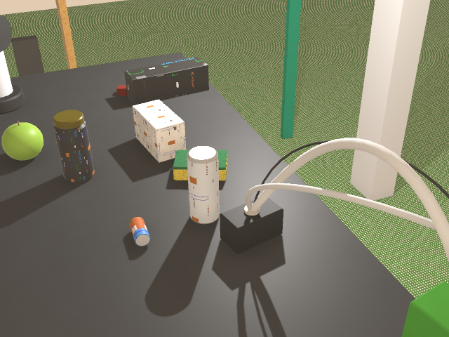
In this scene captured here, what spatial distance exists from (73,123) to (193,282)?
1.271 feet

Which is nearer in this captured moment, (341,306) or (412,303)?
(412,303)

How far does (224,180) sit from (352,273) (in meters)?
0.331

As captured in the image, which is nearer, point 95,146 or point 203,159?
point 203,159

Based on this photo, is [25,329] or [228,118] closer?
[25,329]

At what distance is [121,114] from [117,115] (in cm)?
1.2

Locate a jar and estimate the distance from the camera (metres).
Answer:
[74, 145], 1.013 metres

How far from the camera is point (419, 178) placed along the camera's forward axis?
1.796 feet

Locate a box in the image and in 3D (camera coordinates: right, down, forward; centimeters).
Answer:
(159, 130), at (-13.2, -7.8, 108.6)

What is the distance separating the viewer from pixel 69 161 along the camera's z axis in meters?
1.031

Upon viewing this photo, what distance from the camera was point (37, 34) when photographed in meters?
4.623

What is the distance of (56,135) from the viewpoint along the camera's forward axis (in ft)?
3.312

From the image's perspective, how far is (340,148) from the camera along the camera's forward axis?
0.665 meters

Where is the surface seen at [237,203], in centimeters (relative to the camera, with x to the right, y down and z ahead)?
(2.4, 6.5, 99.9)

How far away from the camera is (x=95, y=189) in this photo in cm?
104.4

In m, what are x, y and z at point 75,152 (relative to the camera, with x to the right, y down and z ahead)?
(-0.285, -0.031, 1.021)

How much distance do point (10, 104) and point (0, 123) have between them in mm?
63

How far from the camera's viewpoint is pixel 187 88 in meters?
1.399

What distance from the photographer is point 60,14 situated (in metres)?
2.999
